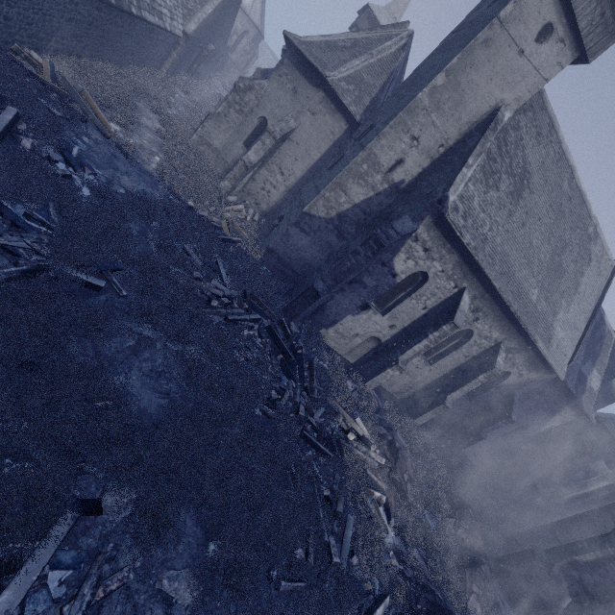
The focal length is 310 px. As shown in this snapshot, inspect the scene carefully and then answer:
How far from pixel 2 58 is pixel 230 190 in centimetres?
835

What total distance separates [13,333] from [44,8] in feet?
37.1

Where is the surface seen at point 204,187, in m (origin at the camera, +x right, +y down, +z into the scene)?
(-4.67, -5.41, 13.91)

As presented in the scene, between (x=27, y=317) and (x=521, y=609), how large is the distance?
18302 millimetres

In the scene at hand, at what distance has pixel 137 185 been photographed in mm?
10648

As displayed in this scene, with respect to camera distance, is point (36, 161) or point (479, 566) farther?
point (479, 566)

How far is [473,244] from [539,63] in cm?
658

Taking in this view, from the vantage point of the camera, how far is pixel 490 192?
1189 centimetres

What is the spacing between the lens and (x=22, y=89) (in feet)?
28.5

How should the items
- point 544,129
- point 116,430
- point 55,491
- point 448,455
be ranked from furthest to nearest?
point 448,455 → point 544,129 → point 116,430 → point 55,491

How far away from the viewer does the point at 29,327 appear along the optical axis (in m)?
5.07

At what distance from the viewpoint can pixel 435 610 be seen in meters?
7.86

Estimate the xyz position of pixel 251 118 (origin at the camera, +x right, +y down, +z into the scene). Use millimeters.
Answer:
(-2974, -9988, 16266)

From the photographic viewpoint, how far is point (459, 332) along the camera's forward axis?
15102mm

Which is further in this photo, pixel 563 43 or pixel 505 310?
pixel 505 310

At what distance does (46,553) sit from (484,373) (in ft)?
52.8

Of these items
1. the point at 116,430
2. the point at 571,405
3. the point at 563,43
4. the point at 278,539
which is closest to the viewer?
the point at 116,430

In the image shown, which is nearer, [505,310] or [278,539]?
[278,539]

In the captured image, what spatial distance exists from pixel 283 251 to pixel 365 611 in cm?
1205

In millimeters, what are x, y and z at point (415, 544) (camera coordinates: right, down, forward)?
(3398, 7444, 9664)

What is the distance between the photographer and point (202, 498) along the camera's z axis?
221 inches

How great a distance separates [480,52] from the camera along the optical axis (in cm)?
1050

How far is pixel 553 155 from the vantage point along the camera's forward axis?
44.8ft
